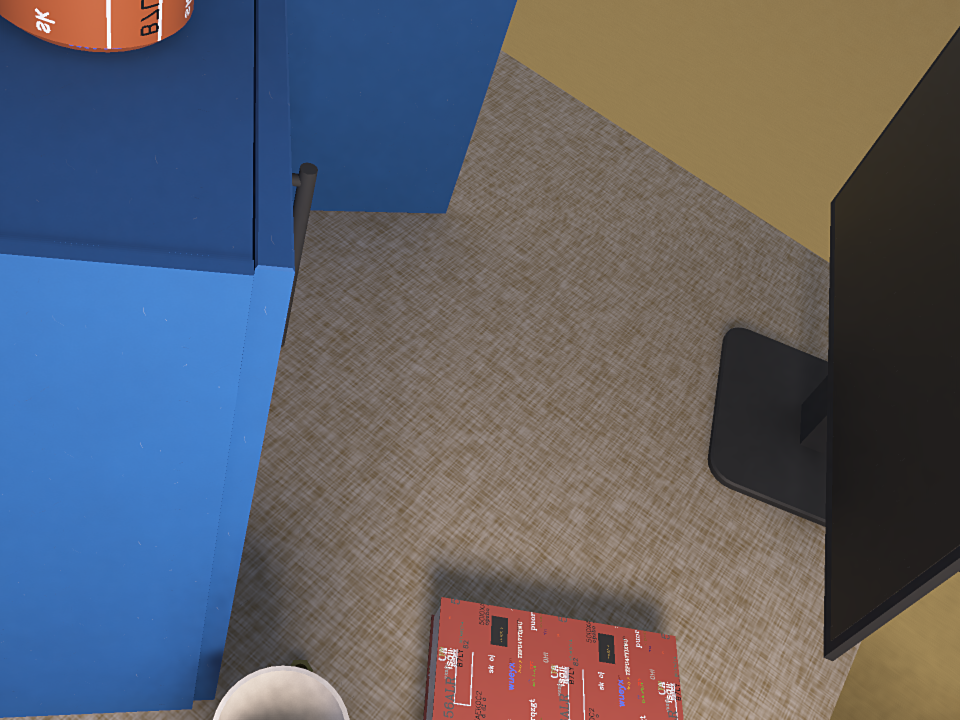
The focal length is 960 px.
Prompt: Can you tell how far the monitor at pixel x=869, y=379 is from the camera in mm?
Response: 837

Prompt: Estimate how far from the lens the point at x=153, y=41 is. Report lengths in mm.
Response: 392

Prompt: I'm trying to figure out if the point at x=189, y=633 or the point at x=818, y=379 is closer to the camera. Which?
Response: point at x=189, y=633

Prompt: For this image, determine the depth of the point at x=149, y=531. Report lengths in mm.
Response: 461

